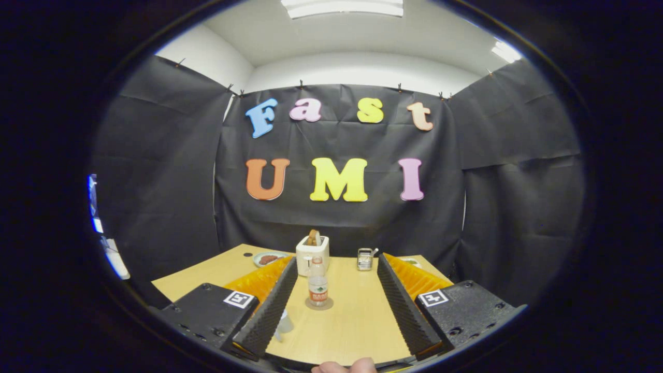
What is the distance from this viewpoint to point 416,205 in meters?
0.979

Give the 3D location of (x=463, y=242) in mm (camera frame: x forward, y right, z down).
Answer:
(875, 869, 384)

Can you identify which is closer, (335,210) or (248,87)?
(335,210)

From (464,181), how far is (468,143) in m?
0.314

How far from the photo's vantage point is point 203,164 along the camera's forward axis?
95.7 centimetres

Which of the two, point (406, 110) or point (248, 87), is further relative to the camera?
point (248, 87)

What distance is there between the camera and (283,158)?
1.097 meters

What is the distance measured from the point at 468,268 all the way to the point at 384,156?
3.467 feet

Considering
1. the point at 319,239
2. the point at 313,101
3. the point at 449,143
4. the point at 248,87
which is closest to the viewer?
the point at 319,239

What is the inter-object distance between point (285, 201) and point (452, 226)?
1129 millimetres

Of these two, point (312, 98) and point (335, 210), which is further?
point (312, 98)

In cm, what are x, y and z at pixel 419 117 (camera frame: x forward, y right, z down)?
(105.6, 62.4, -65.2)

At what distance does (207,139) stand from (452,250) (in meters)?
2.042

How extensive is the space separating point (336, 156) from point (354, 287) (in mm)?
863

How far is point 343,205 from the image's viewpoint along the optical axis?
3.322 ft

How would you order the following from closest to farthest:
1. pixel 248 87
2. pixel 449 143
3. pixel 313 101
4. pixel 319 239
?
pixel 319 239 < pixel 449 143 < pixel 313 101 < pixel 248 87

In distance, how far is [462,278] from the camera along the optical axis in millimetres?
782

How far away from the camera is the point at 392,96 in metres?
1.107

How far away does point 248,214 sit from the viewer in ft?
3.441

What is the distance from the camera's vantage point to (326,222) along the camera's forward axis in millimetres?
1002

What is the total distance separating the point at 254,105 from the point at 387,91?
3.809ft

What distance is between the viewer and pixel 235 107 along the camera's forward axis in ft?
3.823

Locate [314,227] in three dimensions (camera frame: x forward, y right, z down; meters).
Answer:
(1.002, -0.135, 0.239)
